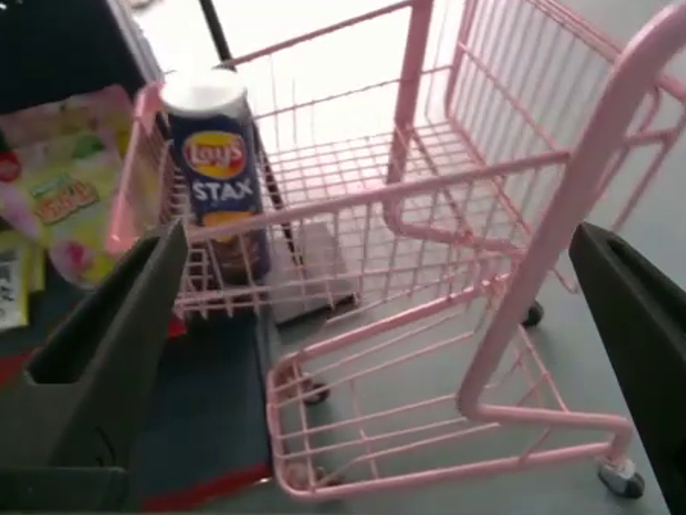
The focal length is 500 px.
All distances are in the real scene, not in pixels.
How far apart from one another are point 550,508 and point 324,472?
15.92 inches

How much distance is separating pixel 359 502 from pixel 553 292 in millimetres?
640

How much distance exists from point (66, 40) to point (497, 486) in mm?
1007

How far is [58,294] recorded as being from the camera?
0.686 meters

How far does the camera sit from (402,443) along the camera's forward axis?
98.9cm

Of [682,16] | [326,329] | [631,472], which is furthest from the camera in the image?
[326,329]

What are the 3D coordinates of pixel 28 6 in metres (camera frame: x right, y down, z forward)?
(-0.399, -0.318, 0.624)

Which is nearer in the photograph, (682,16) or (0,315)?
(682,16)

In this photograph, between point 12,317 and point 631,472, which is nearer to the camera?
point 12,317

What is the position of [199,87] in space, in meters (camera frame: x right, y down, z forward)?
(-0.112, -0.131, 0.385)

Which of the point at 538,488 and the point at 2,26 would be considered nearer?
the point at 2,26

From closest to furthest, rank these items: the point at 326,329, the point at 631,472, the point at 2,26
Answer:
the point at 2,26
the point at 631,472
the point at 326,329

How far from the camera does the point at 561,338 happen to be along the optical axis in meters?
1.102

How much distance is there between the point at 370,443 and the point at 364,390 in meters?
0.119

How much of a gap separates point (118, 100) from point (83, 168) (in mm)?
128

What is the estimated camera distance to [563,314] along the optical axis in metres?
1.142

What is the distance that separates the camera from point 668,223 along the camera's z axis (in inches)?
50.50

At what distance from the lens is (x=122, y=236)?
41.0 cm

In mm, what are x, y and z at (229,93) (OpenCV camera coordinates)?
(-87, -125, 380)

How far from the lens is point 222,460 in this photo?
884 millimetres

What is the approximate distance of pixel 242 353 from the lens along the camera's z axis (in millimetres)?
1016

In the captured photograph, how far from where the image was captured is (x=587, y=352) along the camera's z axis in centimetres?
107.6

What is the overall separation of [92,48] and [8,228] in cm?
32.2
